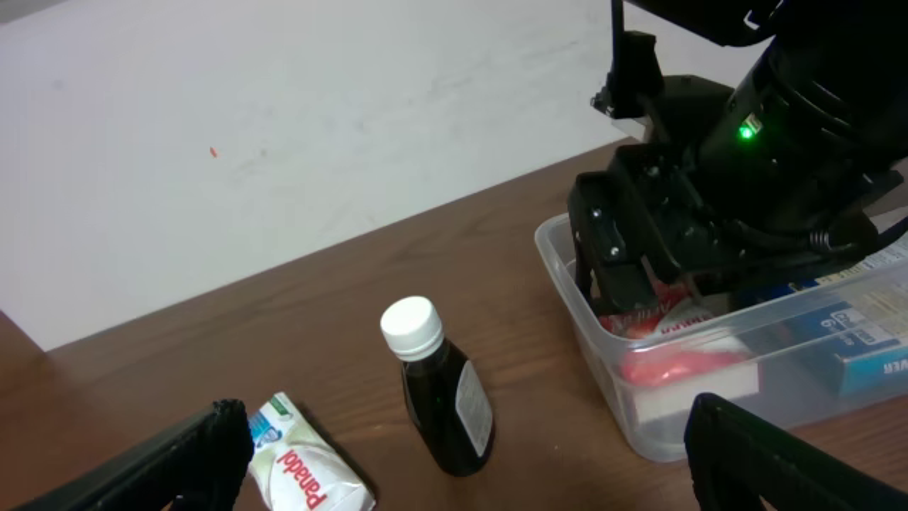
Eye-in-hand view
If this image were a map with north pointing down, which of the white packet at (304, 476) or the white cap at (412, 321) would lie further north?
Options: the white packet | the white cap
the white packet
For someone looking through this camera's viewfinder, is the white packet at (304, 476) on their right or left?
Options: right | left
left
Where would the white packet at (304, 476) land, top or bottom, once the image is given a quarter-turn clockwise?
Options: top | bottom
top
